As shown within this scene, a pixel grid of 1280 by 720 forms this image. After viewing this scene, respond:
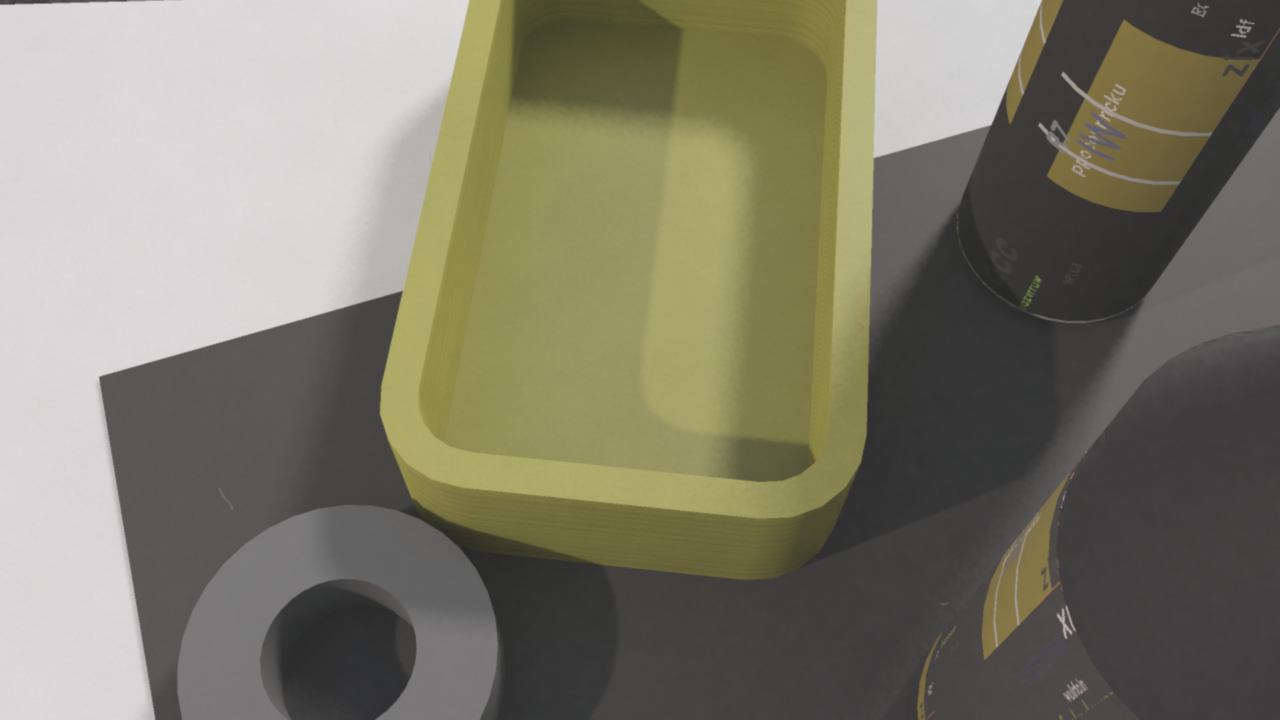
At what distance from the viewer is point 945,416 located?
30.9cm

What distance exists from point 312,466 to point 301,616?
0.040 metres

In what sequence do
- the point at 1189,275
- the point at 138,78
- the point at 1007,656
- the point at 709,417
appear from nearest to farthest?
the point at 1007,656 → the point at 709,417 → the point at 1189,275 → the point at 138,78

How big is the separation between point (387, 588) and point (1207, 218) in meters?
0.232

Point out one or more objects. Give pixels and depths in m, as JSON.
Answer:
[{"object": "tray", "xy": [643, 284], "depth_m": 0.322}]

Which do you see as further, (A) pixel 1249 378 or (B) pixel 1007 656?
(B) pixel 1007 656

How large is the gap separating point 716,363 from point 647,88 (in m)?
0.088

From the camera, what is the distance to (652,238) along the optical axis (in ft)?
1.077

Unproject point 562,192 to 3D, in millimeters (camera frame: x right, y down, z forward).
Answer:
(-20, -44, 335)

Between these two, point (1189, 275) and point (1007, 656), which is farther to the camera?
point (1189, 275)

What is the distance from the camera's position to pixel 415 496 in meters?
0.281

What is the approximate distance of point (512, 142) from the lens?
0.342 metres

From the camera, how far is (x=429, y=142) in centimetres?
34.7

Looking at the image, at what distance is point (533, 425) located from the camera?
303mm

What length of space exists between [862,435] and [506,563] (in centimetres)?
8.7

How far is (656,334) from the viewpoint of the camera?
0.315m

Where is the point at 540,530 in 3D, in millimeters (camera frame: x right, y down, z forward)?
(-22, 37, 274)

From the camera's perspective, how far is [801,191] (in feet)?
1.102
